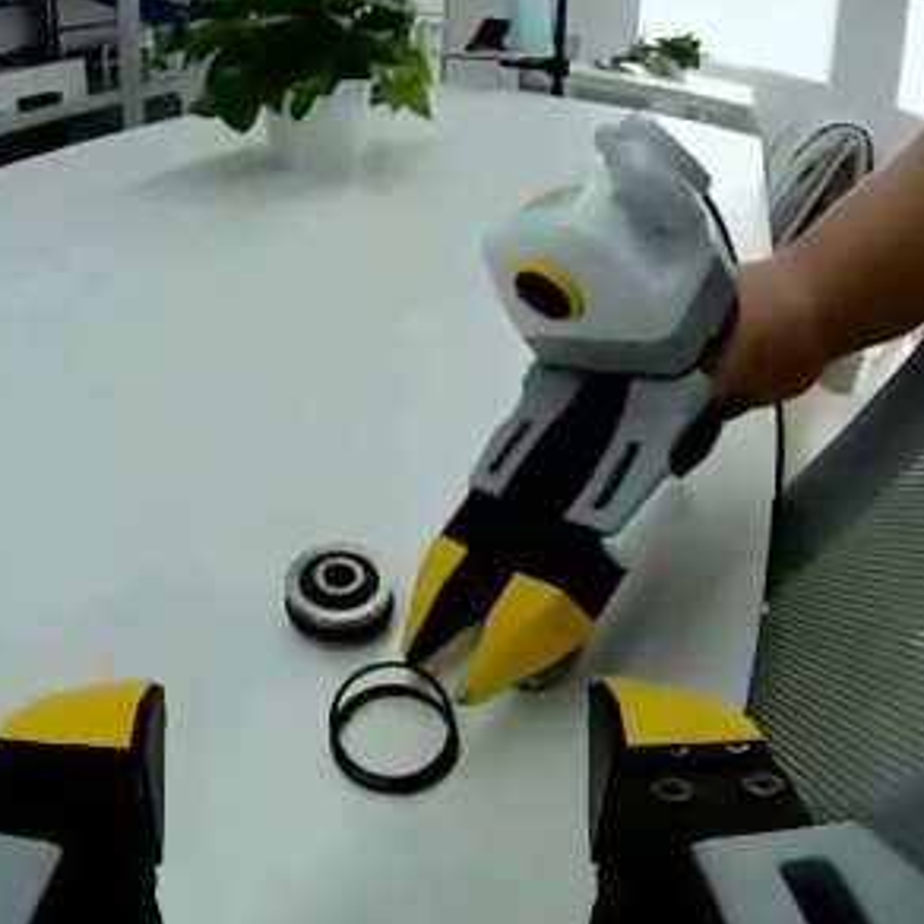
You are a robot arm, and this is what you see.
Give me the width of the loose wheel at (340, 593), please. ~43 mm
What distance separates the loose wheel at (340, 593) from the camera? ~245 mm
